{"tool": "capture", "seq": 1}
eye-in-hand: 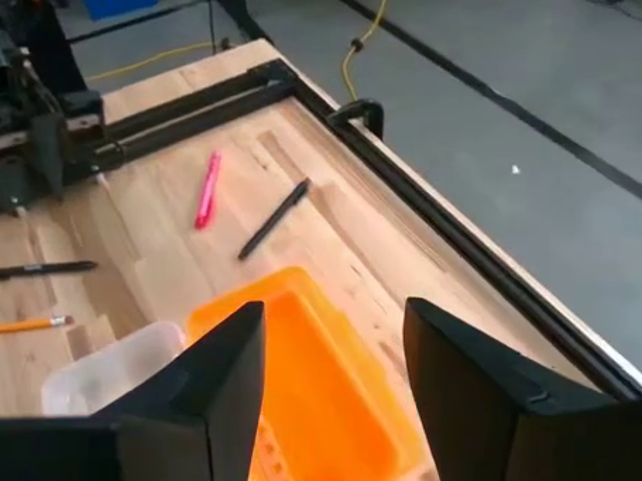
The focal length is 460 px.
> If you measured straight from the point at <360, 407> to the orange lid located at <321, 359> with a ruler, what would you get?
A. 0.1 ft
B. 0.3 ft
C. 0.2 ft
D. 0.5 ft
C
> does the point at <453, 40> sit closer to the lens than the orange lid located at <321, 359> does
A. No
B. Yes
A
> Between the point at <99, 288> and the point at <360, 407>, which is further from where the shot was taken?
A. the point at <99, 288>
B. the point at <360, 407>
A
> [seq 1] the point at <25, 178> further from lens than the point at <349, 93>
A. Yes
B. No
B
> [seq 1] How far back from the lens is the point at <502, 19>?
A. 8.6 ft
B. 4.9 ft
A
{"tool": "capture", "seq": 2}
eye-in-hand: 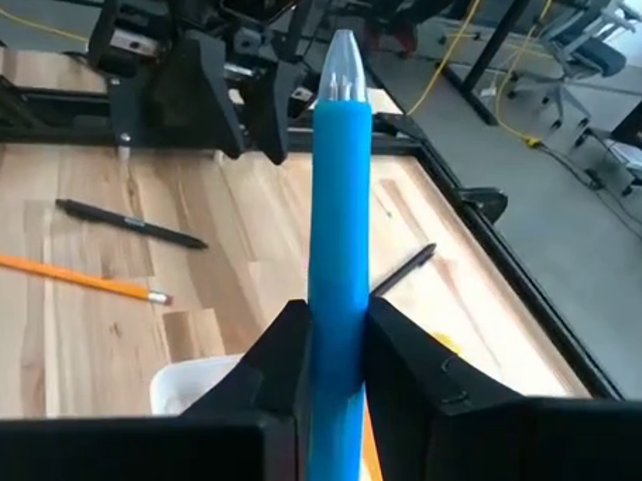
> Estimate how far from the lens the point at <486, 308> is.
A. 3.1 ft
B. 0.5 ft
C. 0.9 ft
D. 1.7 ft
D
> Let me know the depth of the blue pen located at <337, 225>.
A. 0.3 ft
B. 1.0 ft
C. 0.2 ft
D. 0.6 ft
A
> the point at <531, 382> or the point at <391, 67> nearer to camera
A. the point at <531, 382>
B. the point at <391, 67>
A
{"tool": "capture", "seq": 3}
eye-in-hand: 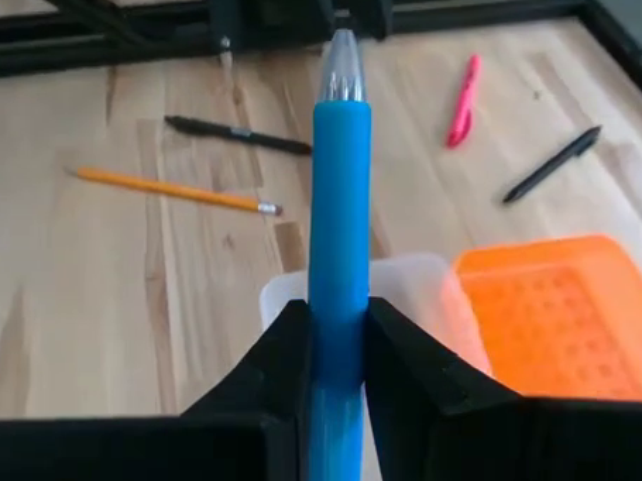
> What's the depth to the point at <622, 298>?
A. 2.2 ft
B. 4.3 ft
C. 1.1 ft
C
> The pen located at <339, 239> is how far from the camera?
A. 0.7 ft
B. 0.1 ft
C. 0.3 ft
C
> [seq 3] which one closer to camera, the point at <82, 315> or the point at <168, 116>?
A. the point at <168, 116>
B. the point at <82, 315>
B
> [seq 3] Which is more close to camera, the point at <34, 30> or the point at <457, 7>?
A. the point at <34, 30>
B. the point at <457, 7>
A
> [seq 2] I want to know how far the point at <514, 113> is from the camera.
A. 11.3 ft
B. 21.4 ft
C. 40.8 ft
A
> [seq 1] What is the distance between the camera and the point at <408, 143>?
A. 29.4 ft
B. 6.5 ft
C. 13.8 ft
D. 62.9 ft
B
